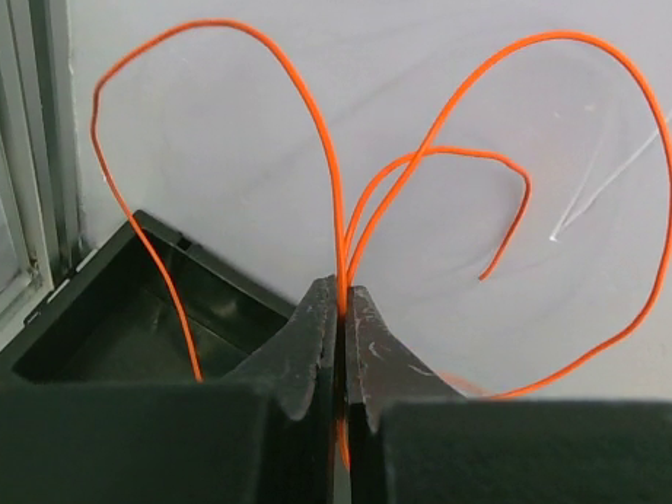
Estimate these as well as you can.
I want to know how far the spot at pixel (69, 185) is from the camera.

I'd say 34.5cm.

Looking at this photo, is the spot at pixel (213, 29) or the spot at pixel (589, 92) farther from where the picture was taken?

The spot at pixel (213, 29), I'd say.

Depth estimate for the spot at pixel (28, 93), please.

It's 26.7cm away.

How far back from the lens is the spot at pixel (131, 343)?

37.6cm, roughly.

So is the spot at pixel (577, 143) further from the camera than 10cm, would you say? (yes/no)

yes

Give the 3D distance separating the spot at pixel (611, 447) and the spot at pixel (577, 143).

Approximately 17.5cm.

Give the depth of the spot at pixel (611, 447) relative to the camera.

It's 3.2cm away.

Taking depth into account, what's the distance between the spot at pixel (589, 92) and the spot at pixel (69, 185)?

About 29.6cm, straight-line.

